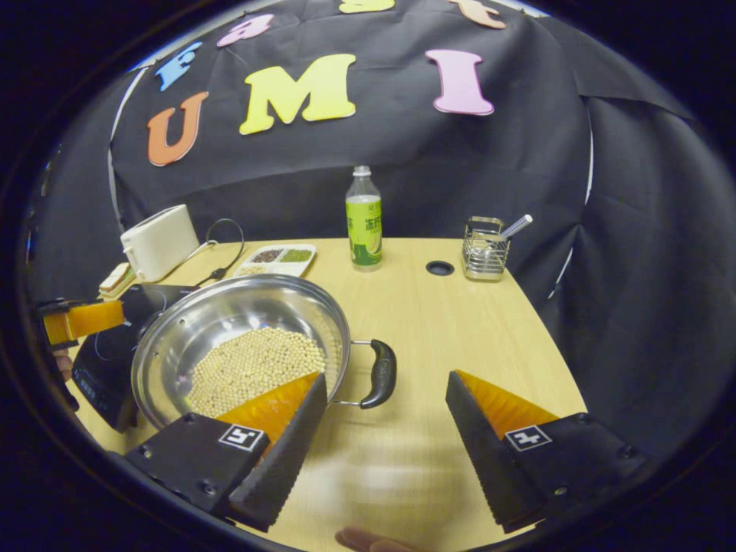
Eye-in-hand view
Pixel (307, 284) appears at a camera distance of 32 centimeters.
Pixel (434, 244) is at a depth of 58 centimeters.
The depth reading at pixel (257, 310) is 33 centimeters.
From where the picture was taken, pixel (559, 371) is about 22 centimeters away.
